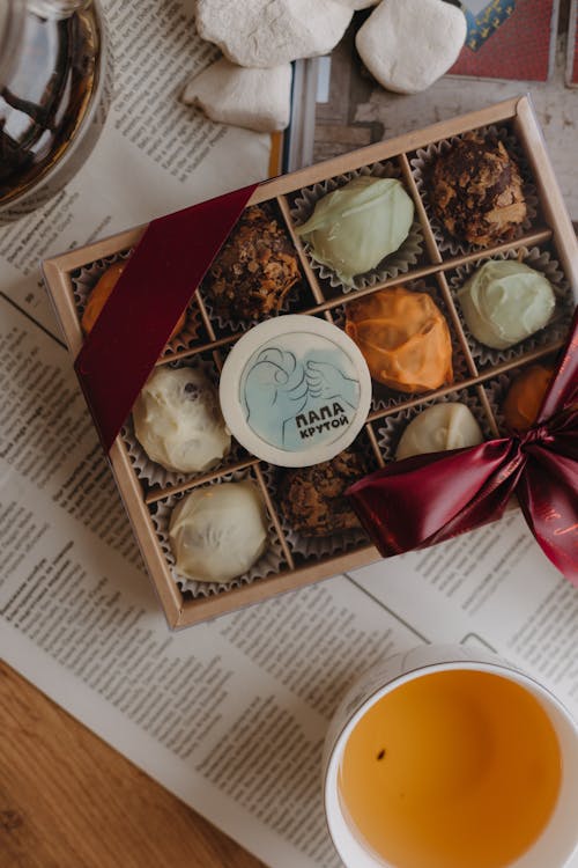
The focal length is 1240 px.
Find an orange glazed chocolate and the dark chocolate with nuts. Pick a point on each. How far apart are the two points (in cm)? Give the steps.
Orange glazed chocolate: pixel (402, 339), depth: about 41.0 cm
Dark chocolate with nuts: pixel (478, 191), depth: about 41.0 cm
Gap in the image plane: about 5.5 cm
Depth gap = 41.0 - 41.0 = 0.0 cm
Straight-line distance = sqrt(gap in the image plane^2 + depth gap^2) = sqrt(5.5^2 + 0.0^2) = 5.5 cm
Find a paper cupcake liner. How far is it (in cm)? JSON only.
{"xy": [458, 355], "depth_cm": 42.0}
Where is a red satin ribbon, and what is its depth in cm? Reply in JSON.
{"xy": [150, 304], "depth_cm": 41.0}
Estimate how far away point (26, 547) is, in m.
0.47
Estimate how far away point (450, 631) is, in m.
0.47
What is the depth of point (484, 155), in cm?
40.9
